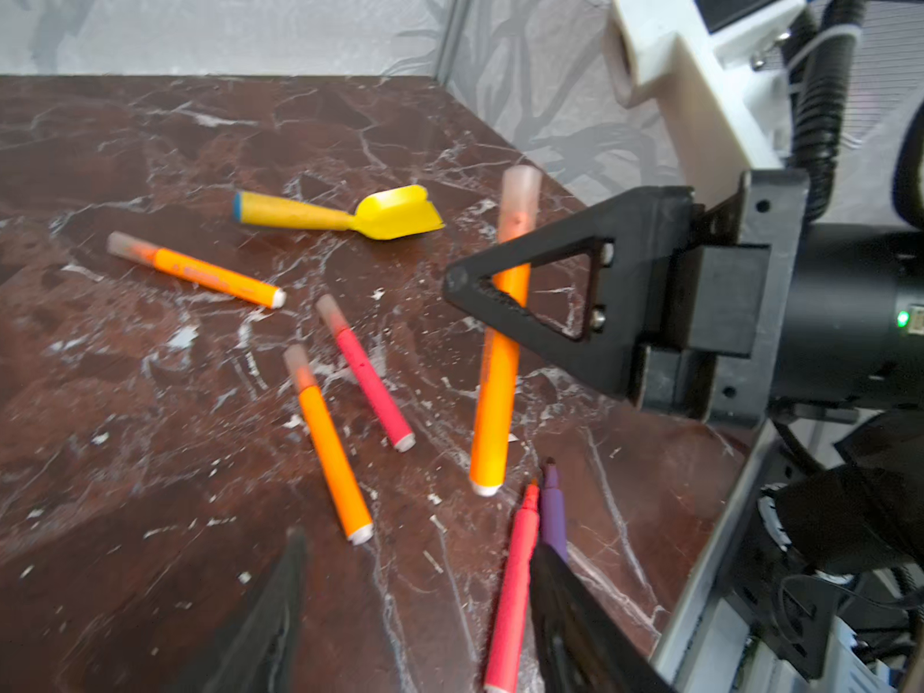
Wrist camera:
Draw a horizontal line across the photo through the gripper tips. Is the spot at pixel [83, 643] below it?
Yes
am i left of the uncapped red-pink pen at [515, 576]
Yes
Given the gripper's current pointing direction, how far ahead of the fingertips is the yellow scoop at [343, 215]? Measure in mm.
338 millimetres
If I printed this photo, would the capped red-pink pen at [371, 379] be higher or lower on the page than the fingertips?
Higher
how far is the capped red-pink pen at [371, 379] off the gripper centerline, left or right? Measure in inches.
Left by 1.2 inches
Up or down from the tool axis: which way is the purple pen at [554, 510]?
Down
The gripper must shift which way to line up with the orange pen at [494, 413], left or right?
Right
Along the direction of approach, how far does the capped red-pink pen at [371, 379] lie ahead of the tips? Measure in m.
0.184 metres
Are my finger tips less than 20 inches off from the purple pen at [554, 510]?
Yes
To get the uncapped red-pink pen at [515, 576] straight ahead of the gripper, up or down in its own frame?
Down
